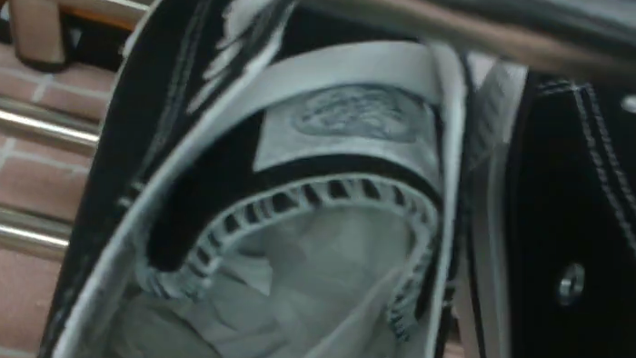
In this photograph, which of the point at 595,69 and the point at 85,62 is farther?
the point at 85,62

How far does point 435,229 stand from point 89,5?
0.21 meters

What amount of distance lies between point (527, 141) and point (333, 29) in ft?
0.12

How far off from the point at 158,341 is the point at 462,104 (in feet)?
0.24

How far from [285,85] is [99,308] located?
0.159 ft

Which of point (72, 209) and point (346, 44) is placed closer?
point (346, 44)

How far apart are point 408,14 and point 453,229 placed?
0.06m

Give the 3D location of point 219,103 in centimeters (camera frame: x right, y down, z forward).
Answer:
(-1.6, -1.2, 13.2)

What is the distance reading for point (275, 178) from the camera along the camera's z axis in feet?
0.41

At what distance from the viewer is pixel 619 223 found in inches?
4.36

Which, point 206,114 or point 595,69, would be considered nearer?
point 595,69

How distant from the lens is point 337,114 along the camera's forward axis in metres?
0.13

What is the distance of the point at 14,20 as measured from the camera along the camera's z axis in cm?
32.8

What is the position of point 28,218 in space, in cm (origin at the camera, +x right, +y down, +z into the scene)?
(-7.7, 1.1, 22.5)

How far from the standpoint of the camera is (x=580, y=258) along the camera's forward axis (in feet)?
0.38

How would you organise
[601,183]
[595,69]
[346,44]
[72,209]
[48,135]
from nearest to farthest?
[595,69] < [601,183] < [346,44] < [48,135] < [72,209]

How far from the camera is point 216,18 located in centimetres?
17.4

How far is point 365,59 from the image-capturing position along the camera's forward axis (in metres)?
0.14

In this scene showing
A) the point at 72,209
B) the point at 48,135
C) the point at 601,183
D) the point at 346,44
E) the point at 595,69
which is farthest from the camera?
the point at 72,209

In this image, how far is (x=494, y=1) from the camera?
0.233 feet

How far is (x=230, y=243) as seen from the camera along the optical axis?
130 millimetres

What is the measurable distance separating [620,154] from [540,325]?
0.090ft

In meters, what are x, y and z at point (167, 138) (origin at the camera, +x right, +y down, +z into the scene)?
(-0.024, -0.006, 0.137)
